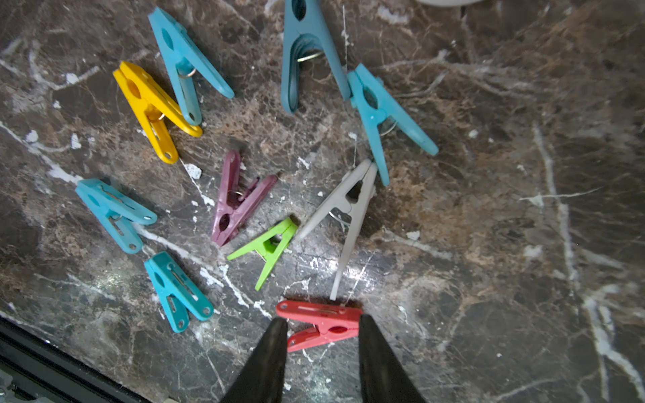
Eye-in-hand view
The camera is separated from the surface at (111,131) by 15.3 cm.
As the crow flies, the surface at (128,237) to the surface at (470,16) is 23.8 cm.
Between the surface at (343,354) and the surface at (470,16), the one that lies farther from the camera is the surface at (343,354).
